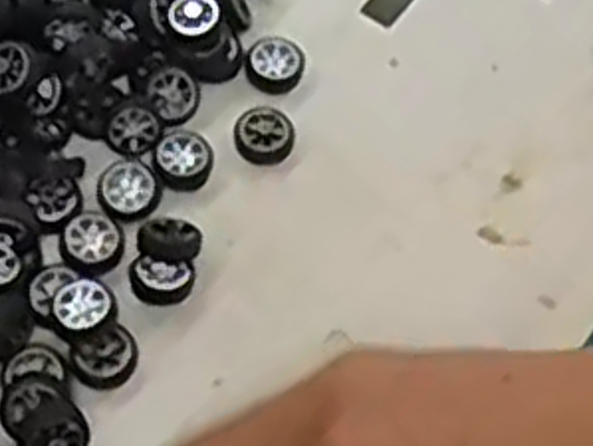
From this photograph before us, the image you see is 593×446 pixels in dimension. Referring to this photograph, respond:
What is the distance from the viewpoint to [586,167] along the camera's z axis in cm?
43.3

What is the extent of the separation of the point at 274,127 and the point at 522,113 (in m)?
0.088

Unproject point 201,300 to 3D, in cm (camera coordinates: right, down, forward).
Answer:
(-3.0, 2.4, 39.8)

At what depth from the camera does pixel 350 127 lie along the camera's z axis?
431 millimetres

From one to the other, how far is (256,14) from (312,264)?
102 mm

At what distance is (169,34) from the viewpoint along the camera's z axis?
1.392 feet

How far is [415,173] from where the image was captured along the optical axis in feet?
1.399

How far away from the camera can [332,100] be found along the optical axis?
43.6 centimetres

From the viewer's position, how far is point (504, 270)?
411 mm

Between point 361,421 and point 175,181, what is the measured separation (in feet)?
0.464

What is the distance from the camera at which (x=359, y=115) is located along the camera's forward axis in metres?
0.434

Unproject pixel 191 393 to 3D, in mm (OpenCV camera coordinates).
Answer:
(-31, 51, 381)

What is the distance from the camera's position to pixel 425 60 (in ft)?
1.476

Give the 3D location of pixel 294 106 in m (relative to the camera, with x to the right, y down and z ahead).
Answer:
(-0.001, -0.040, 0.434)

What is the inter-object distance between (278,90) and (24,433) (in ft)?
0.485

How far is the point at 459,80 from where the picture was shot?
449 mm

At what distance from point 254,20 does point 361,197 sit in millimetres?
81
